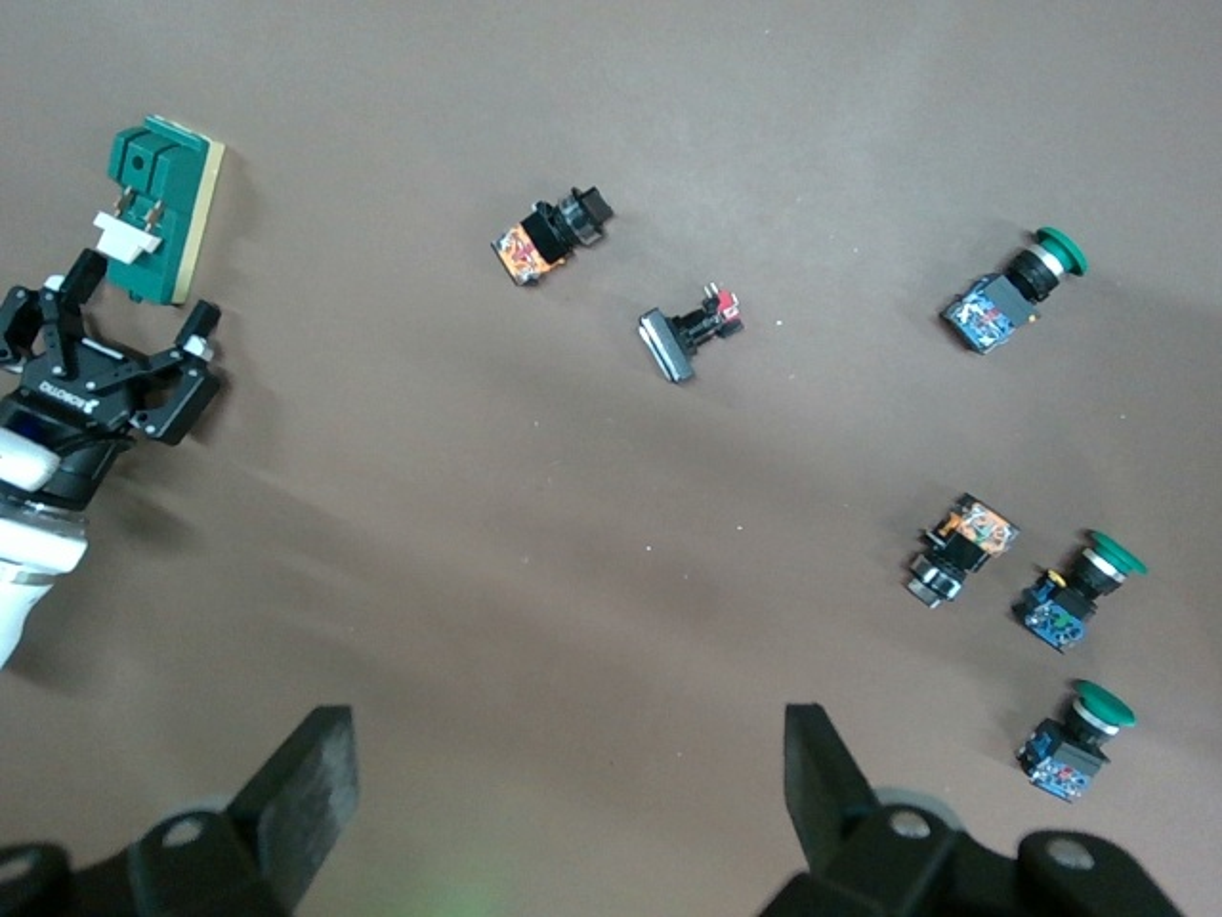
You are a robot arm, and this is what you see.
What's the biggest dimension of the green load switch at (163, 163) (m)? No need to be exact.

Around 0.12 m long.

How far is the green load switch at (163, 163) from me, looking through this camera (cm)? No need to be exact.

The green load switch at (163, 163) sits about 48 cm away.

